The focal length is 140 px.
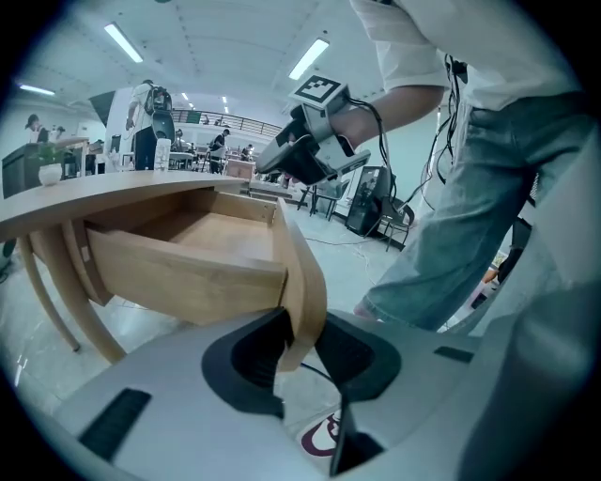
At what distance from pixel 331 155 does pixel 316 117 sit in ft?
0.19

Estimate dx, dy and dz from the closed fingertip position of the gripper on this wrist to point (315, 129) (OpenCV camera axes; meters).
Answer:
(0.015, -0.211, 0.063)

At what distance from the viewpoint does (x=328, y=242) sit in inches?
59.69

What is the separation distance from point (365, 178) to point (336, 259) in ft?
5.33

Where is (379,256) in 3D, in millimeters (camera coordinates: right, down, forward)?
(927, 212, 1509)

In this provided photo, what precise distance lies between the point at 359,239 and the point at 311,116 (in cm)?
200.6

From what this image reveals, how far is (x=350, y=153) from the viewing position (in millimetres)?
188

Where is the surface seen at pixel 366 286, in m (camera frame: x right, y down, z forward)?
(0.473, 0.337, 0.922)

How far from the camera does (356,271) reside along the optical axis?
1.09 m

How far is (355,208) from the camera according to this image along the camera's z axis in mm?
2237

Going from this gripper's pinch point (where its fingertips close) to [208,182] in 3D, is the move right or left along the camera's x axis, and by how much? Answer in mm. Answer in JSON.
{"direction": "left", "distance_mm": 224}

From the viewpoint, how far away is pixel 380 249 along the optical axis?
5.892 ft

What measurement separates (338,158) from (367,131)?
0.07 meters

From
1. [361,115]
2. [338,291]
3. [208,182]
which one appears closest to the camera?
[361,115]

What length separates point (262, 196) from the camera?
3132 millimetres

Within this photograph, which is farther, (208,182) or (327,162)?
(208,182)

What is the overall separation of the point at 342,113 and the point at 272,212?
0.31 metres

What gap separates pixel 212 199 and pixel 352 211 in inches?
88.86

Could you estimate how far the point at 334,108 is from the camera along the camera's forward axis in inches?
6.68

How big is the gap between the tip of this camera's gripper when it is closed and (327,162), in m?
0.19

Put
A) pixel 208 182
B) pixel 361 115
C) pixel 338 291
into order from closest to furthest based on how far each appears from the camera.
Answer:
1. pixel 361 115
2. pixel 208 182
3. pixel 338 291

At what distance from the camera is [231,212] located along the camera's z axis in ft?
1.28

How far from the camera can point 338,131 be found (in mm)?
184

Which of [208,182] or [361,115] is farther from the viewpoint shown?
[208,182]

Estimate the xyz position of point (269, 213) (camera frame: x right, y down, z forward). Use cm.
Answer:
(-9.2, -7.5, 41.2)

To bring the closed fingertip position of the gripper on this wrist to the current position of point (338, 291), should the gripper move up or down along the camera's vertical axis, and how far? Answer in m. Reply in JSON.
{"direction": "down", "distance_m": 0.265}
